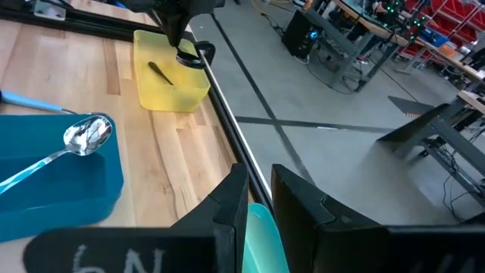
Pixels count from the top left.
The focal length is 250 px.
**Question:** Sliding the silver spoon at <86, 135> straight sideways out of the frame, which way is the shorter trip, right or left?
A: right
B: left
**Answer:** B: left

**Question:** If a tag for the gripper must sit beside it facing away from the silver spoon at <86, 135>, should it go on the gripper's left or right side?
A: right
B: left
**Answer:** A: right

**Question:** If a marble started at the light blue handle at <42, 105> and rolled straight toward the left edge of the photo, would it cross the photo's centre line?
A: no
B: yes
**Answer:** A: no

